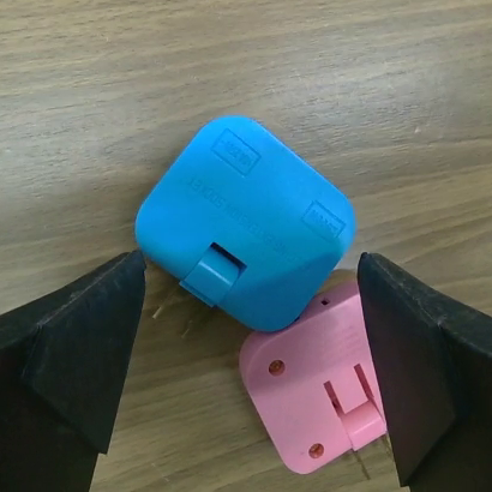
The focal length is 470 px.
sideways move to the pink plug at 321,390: 2.4 centimeters right
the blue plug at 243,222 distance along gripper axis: 0.8 centimeters
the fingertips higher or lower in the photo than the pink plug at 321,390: higher
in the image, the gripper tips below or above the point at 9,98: below
